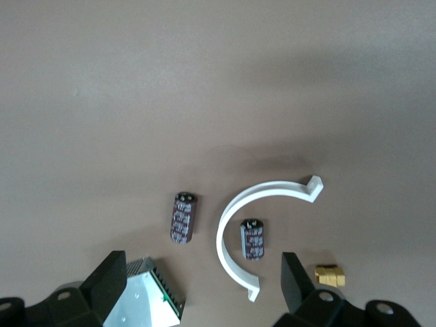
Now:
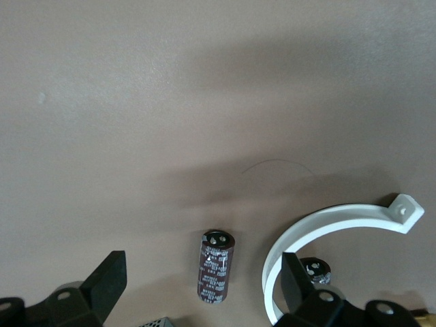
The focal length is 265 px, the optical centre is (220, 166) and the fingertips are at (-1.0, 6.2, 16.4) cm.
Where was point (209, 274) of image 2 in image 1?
[178, 221]
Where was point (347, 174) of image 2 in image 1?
[277, 159]
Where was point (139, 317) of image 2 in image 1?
[129, 254]
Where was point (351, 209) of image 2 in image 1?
[279, 184]
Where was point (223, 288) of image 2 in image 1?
[187, 232]
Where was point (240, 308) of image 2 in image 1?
[202, 252]
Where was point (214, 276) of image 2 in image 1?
[181, 222]
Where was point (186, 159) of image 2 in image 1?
[168, 142]
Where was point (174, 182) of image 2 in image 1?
[158, 157]
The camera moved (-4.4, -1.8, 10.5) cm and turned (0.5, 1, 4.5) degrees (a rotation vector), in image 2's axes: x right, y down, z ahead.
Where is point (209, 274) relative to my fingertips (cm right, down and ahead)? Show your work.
Match in image 1: (178, 221)
Lens distortion: small
With the camera's turn undone = (178, 221) rotated by (-0.5, -1, -4.5) degrees = (178, 227)
Shift in y = 227 − 274 = -47 px
Pixels from centre = 227 − 166 = 61 px
Depth = (focal length × move down − pixels from centre × move ahead) ÷ shift = (265 × (-1.8) − 61 × 10.5) ÷ (-47) = (-477 − 640.5) ÷ (-47) = -1117.5 ÷ (-47) = 23.8 cm
Right of the camera = (x − centre x) × depth ÷ focal length = (209 − 220) × 23.8 ÷ 265 = -1.0 cm
Down from the camera = (y − centre y) × depth ÷ focal length = (274 − 166) × 23.8 ÷ 265 = 9.7 cm
Offset = (right, down, depth) − fingertips = (-1.0, 9.7, 23.8) − (-1.0, 6.2, 16.4) = (0.0, 3.5, 7.4) cm
Between the fingers? no
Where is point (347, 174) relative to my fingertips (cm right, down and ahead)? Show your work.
Match in image 1: (277, 159)
Lens distortion: small
With the camera's turn undone = (277, 159) rotated by (-0.5, -1, -4.5) degrees = (272, 157)
Shift in x = 272 − 347 = -75 px
Pixels from centre = 272 − 220 = 52 px
Depth = (focal length × move right − pixels from centre × move ahead) ÷ shift = (265 × (-4.4) − 52 × 10.5) ÷ (-75) = (-1166 − 546) ÷ (-75) = -1712 ÷ (-75) = 22.8 cm
Right of the camera = (x − centre x) × depth ÷ focal length = (347 − 220) × 22.8 ÷ 265 = 10.9 cm
Down from the camera = (y − centre y) × depth ÷ focal length = (174 − 166) × 22.8 ÷ 265 = 0.7 cm
Offset = (right, down, depth) − fingertips = (10.9, 0.7, 22.8) − (-1.0, 6.2, 16.4) = (11.9, -5.5, 6.4) cm
Between the fingers? no
